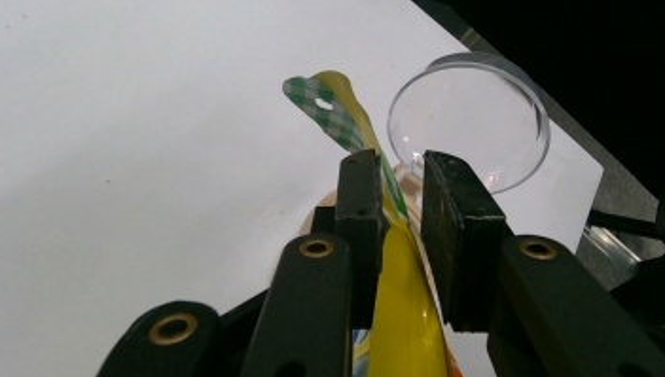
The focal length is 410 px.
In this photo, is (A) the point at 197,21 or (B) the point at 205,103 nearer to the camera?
(B) the point at 205,103

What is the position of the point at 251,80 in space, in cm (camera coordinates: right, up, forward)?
(-6.7, 9.0, 34.6)

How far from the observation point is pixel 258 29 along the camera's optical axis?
36.9 centimetres

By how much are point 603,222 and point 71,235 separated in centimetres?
143.3

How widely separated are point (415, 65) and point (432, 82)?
0.237 meters

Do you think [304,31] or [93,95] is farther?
[304,31]

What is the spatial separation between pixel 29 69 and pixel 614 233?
5.145 ft

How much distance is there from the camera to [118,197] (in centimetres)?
27.9

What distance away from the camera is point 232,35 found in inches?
14.06

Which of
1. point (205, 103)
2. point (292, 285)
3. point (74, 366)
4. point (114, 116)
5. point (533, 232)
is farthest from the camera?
point (533, 232)

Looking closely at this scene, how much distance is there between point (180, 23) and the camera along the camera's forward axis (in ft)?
1.132

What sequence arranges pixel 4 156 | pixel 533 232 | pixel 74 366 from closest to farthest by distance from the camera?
pixel 74 366 < pixel 4 156 < pixel 533 232

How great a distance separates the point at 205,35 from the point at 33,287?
0.725 ft

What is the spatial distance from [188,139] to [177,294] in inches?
4.40

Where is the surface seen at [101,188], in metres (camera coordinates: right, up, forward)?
(-0.150, 0.000, 0.278)

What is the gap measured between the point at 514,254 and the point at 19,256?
0.279 metres

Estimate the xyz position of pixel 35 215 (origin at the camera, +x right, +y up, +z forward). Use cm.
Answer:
(-17.9, -1.6, 26.0)

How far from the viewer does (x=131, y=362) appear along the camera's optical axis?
0.181ft

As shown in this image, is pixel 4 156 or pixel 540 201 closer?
pixel 4 156

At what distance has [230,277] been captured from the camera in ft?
0.924

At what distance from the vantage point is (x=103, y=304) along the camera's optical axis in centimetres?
25.4

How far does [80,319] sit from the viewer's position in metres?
0.247

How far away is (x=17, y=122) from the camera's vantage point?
0.910ft
